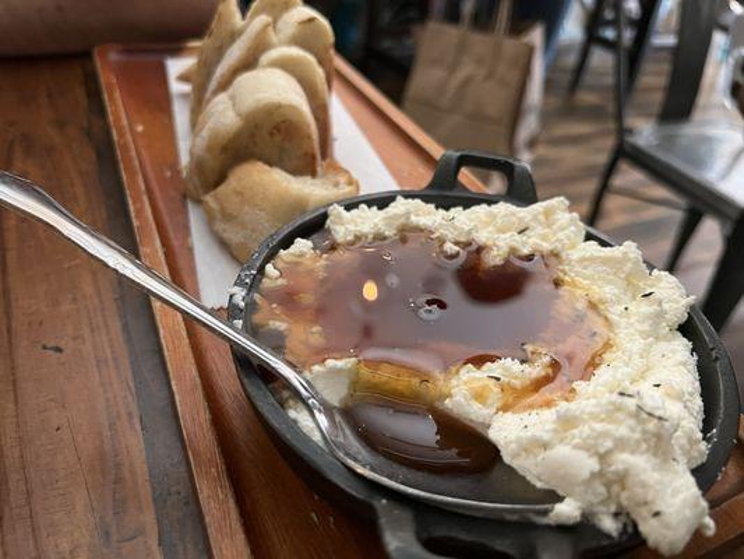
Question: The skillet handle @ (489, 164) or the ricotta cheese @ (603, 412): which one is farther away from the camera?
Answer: skillet handle

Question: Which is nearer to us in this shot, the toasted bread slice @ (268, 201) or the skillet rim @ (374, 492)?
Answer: skillet rim

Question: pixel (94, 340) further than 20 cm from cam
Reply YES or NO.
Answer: YES

